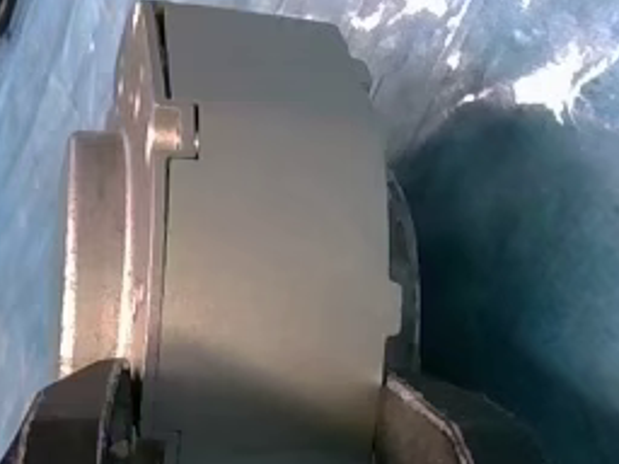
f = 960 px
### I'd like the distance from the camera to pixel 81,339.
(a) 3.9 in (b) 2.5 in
a

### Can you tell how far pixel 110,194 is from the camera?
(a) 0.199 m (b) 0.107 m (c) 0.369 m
b

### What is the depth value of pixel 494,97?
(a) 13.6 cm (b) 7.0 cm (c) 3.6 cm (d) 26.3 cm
a

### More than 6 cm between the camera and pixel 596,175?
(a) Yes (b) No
a

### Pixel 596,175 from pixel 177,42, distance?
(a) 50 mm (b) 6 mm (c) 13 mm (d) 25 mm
a

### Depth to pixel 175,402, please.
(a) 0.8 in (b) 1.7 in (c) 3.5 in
c

